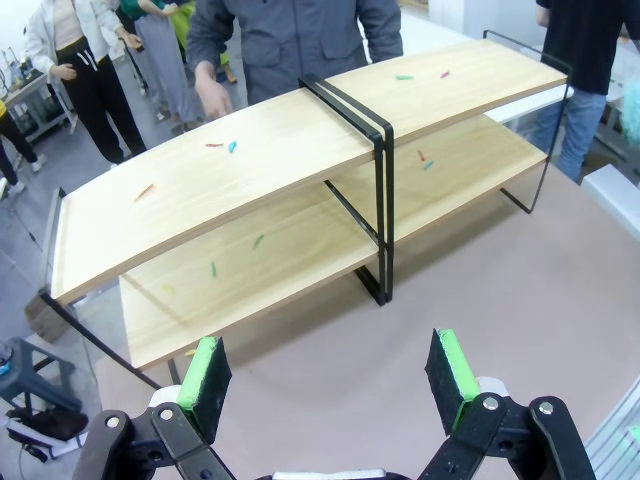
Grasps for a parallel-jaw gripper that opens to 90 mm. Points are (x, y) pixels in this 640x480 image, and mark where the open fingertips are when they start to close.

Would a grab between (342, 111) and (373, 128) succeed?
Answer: No

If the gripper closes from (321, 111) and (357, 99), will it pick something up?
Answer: Yes

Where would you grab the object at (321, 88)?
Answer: [[317, 112], [369, 104]]

